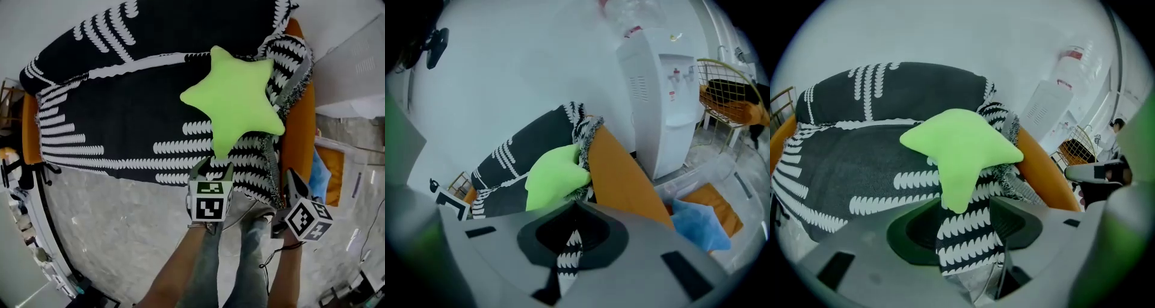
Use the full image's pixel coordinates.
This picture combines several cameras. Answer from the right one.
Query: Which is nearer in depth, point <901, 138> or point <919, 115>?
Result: Point <901, 138>.
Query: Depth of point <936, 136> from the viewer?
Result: 21.3cm.
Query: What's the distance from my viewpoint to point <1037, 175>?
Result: 19.4cm.
